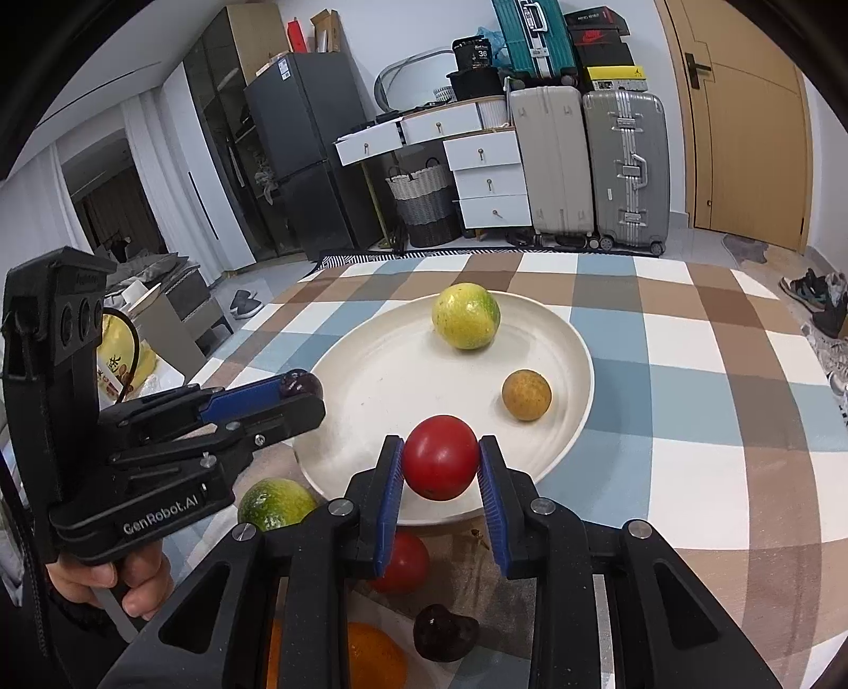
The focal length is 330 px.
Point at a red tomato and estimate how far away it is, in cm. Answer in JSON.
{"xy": [440, 458], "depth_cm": 10.2}
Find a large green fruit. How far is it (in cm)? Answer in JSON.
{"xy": [466, 314], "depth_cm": 21.5}
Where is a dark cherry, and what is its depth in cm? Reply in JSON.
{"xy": [445, 637], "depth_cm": 9.3}
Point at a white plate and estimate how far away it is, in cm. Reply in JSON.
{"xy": [390, 374], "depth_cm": 24.7}
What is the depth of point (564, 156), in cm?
107.3
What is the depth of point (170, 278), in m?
1.183
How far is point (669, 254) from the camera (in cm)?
115.0
